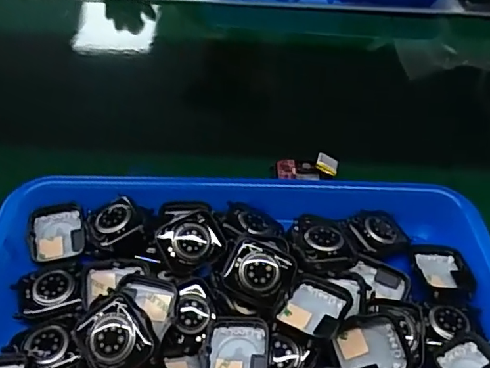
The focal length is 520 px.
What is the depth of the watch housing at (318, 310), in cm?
29.7
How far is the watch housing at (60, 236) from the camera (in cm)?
35.1
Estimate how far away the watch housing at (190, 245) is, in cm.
32.9
